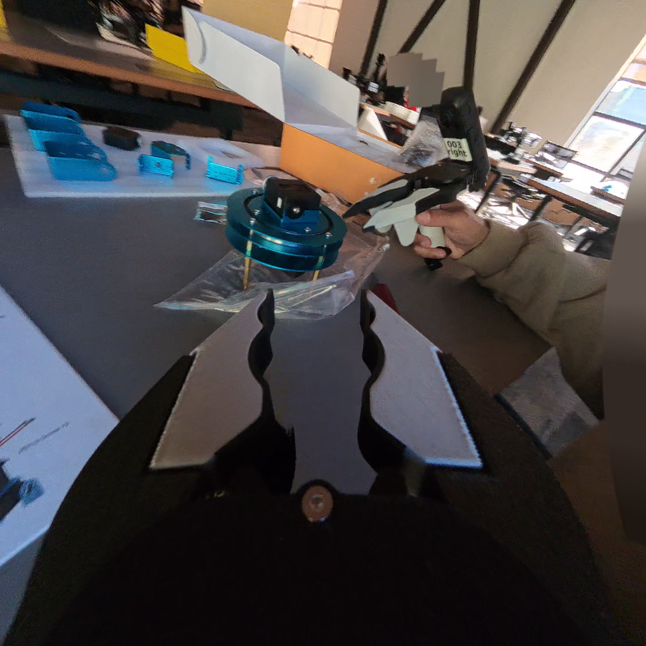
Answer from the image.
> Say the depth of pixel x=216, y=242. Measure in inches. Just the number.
13.7
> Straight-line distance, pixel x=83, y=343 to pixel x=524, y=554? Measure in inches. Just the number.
10.4
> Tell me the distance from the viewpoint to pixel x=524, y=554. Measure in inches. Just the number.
1.9
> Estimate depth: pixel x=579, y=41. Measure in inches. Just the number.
169.1
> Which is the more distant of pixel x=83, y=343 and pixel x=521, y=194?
pixel x=521, y=194
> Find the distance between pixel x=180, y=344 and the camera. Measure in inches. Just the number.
9.0
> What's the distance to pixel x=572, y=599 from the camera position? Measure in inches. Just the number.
1.8
